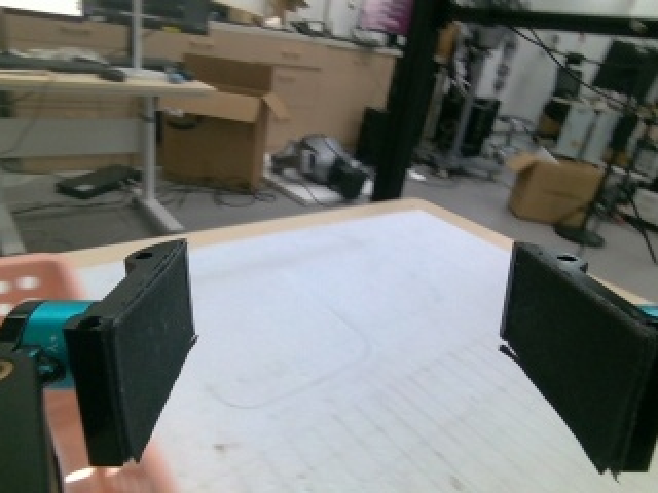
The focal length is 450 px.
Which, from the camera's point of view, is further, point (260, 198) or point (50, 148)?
point (260, 198)

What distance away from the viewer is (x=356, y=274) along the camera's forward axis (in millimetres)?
497

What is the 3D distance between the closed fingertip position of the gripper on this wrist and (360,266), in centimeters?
40.3

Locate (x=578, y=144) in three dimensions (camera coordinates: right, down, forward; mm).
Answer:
(1992, -814, 3662)

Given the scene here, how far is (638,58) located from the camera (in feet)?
9.940

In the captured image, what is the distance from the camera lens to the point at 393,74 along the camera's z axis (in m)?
3.629

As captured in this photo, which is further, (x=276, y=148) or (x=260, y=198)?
(x=276, y=148)

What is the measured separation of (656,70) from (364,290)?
10.906 feet

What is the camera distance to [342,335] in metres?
0.389

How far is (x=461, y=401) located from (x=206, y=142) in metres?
2.205

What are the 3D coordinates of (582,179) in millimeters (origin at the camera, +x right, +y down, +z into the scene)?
(1496, -395, 2708)

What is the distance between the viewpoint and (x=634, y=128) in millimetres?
3077

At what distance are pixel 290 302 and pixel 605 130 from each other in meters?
3.882

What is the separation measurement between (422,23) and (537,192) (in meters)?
1.760

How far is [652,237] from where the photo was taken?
9.608ft

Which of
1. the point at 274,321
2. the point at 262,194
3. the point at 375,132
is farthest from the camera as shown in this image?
the point at 375,132

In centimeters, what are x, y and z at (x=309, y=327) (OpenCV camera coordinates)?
(-1.8, 7.1, 39.3)

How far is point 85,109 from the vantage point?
5.920 ft

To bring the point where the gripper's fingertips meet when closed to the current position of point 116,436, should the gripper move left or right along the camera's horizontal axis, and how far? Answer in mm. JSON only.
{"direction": "left", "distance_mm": 36}

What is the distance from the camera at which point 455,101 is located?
3750 mm

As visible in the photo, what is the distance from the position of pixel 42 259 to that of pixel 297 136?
2.948m

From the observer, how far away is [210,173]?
2400 mm

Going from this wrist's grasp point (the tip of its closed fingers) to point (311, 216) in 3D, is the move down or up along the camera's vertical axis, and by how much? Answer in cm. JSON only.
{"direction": "up", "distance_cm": 5.3}

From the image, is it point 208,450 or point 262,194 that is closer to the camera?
point 208,450

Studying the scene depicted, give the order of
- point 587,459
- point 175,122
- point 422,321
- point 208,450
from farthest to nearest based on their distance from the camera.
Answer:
point 175,122 → point 422,321 → point 587,459 → point 208,450

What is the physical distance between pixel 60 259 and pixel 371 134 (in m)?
3.214

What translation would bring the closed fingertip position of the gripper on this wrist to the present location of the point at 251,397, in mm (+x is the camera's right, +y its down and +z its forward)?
(-57, 98, 194)
